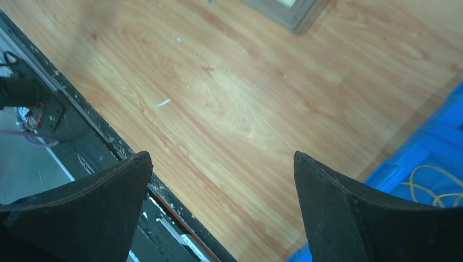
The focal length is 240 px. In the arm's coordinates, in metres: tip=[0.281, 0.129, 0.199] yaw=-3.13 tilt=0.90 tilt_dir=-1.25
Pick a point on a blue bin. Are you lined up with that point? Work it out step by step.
Blue bin: at (436, 177)
Spot straight below the gripper: (275, 137)
Offset right in the image ~ 0.176 m
Offset up in the image ~ -0.039 m
Image right, in the arm's axes = (cos(yaw), sin(yaw)) = (cos(-3.13), sin(-3.13)) = (-1.000, -0.012)
Image up, in the arm's axes = (-sin(yaw), cos(yaw)) = (0.012, -1.000)
Move = offset right * image right + offset up * image up = 0.176 * (-1.000, -0.012) + (-0.039) * (0.012, -1.000) = (-0.176, 0.037) m
Target = tip + move = (0.281, 0.129) + (-0.176, 0.037) = (0.105, 0.166) m
Length of the move = sqrt((-0.176)**2 + 0.037**2) = 0.180 m
Lined up (within 0.02 m)? 0.180 >= 0.02, so no
